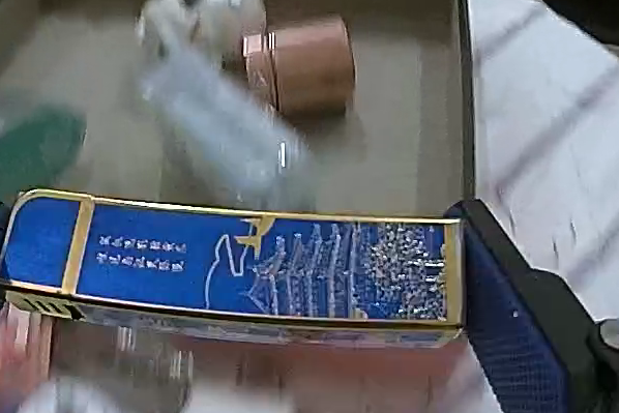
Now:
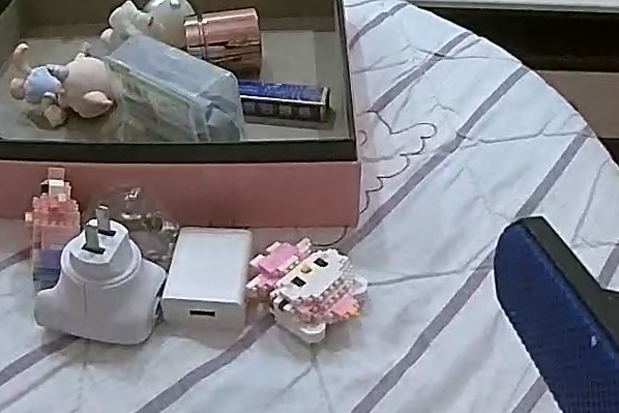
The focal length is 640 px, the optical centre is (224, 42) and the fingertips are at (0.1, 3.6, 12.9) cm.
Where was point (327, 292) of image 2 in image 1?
out of view
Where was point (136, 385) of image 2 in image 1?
out of view
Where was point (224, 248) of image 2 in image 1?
out of view
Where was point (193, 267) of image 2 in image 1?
out of view
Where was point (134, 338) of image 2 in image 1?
out of view
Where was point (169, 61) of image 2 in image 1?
[212, 103]
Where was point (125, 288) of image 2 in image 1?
out of view
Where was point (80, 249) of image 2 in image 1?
out of view
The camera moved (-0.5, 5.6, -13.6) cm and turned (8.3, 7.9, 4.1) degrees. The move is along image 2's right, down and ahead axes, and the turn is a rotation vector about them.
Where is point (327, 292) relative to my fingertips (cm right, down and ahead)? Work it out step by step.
In image 1: out of view, so can't triangulate
Depth ≈ 27.2 cm
Right of the camera ≈ 4.7 cm
Down from the camera ≈ 11.3 cm
Offset = (right, down, depth) - fingertips = (4.7, 11.3, 27.2) - (0.1, 3.6, 12.9) = (4.6, 7.7, 14.3) cm
If I closed now, would that point be between the fingertips? no
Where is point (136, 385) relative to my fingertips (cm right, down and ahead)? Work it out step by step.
In image 1: out of view, so can't triangulate
Depth ≈ 25.8 cm
Right of the camera ≈ -4.0 cm
Down from the camera ≈ 15.5 cm
Offset = (right, down, depth) - fingertips = (-4.0, 15.5, 25.8) - (0.1, 3.6, 12.9) = (-4.1, 11.9, 12.9) cm
If I closed now, would that point be between the fingertips? no
